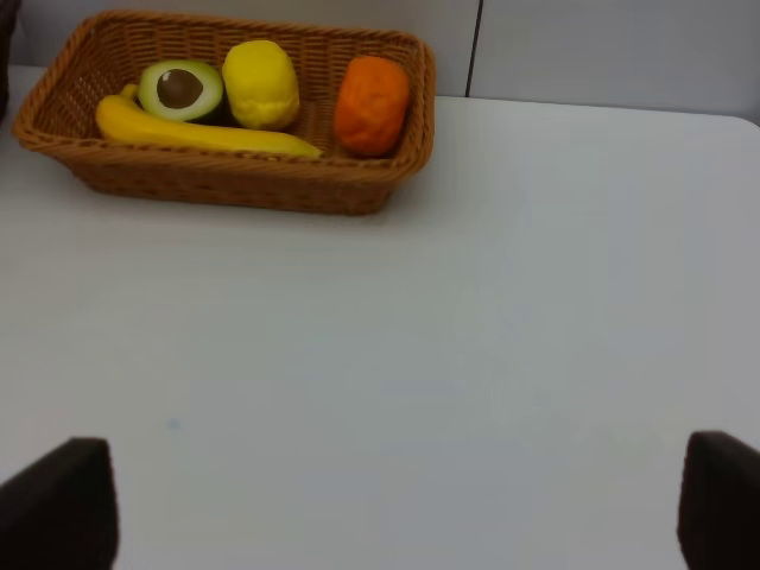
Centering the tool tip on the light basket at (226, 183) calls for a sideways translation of 115 millimeters to the left.
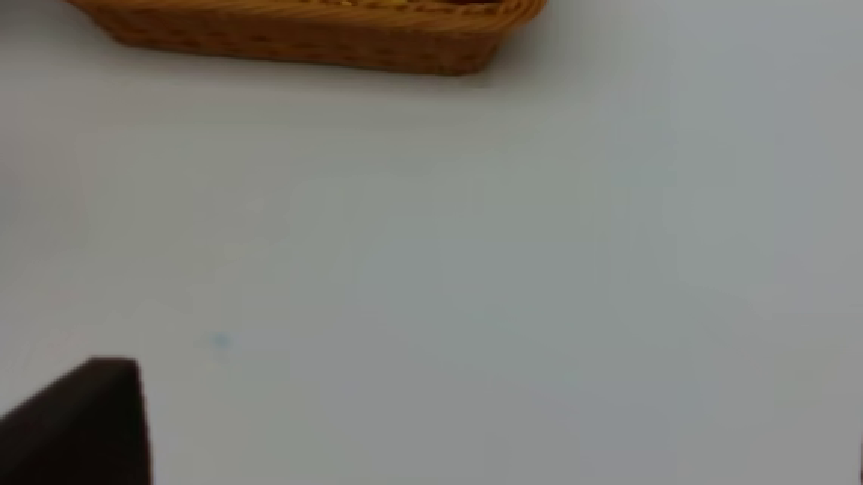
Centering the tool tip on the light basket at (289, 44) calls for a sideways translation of 117 millimeters to the left.
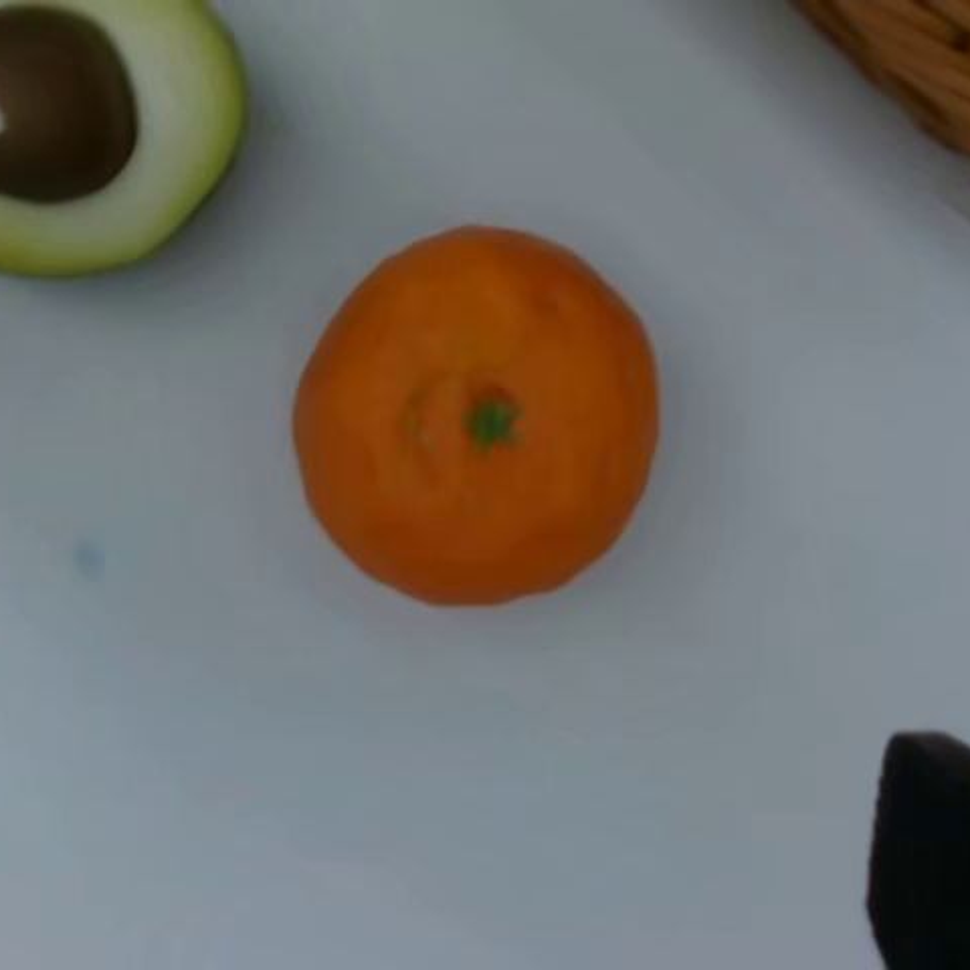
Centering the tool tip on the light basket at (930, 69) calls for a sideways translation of 102 millimeters to the right.
